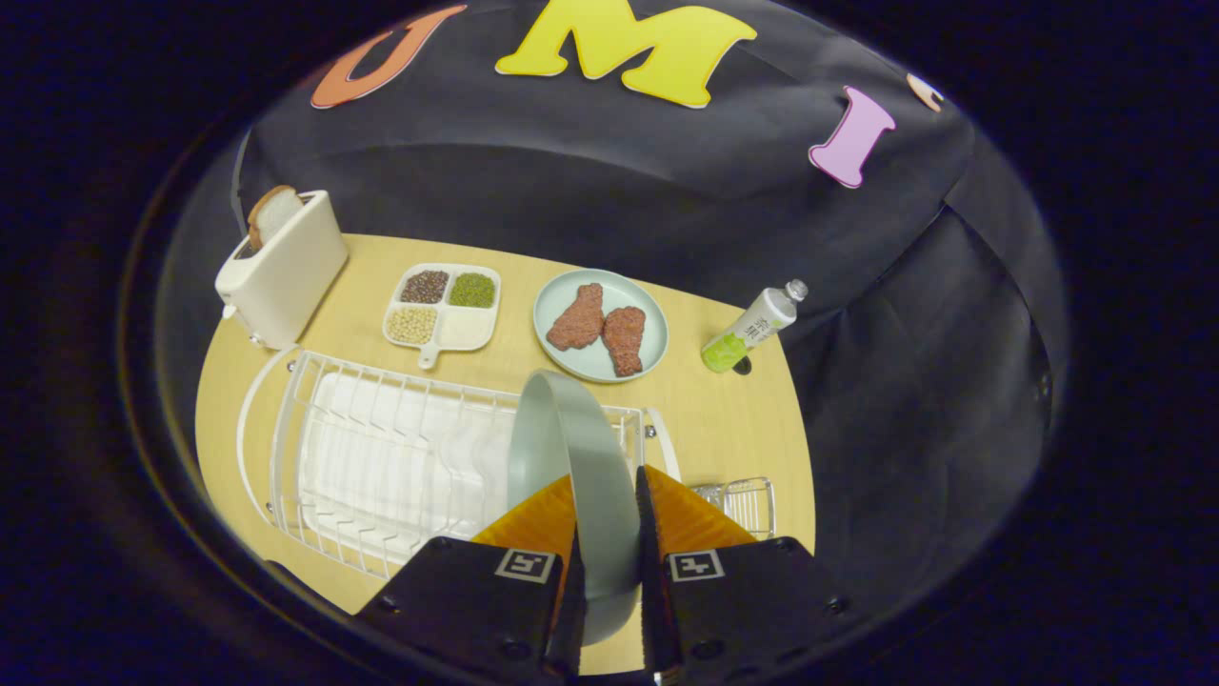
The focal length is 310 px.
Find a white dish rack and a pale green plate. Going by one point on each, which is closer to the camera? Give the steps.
White dish rack: pixel (387, 468), depth ≈ 25.0 cm
Pale green plate: pixel (586, 363), depth ≈ 43.3 cm
Depths: 25.0 < 43.3
Closer: white dish rack
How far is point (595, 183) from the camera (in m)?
0.479
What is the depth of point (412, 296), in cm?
39.4
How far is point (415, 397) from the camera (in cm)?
31.3
